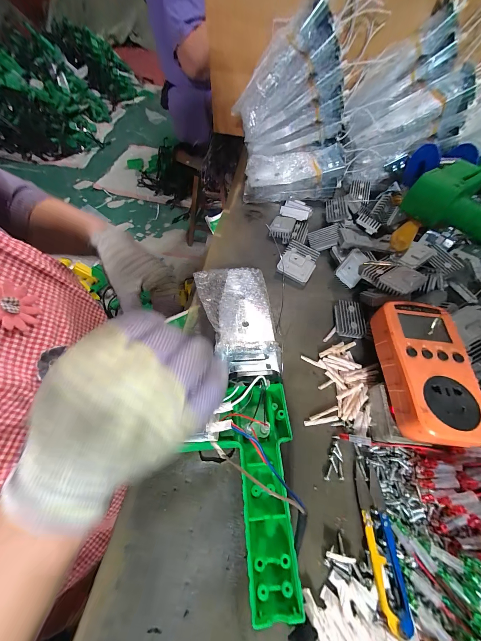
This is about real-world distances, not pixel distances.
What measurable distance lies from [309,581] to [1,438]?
24.6cm

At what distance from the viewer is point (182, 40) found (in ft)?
2.065

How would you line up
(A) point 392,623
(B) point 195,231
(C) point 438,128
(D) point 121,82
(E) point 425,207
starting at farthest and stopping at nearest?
(D) point 121,82
(B) point 195,231
(C) point 438,128
(E) point 425,207
(A) point 392,623

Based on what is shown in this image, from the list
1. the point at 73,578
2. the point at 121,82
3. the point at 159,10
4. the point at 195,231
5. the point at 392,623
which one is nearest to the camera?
the point at 392,623

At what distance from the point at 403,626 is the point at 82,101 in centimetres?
270.4

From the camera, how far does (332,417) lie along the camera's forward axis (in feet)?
0.787

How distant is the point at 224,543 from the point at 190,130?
1023 millimetres

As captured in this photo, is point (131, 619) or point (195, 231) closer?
point (131, 619)

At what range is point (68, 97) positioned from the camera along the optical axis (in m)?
1.554

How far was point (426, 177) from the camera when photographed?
298 millimetres

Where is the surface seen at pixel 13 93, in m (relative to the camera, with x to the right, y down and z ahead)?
(-1.342, -1.346, 1.400)

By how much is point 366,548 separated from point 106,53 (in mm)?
2918

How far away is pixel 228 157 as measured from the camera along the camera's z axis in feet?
2.361

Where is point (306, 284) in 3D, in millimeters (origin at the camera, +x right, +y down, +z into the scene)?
(90, -50, 322)

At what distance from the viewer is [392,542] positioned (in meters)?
0.190

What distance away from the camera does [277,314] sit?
303 mm

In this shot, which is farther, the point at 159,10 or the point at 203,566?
the point at 159,10

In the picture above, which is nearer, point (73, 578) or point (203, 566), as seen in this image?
point (203, 566)

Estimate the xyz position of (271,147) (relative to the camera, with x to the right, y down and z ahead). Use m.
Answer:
(0.055, -0.305, 0.418)

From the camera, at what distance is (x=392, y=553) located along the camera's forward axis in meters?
0.187

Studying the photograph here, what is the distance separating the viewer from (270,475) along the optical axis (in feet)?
0.650

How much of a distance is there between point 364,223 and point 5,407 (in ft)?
1.374

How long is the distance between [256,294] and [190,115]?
32.07 inches
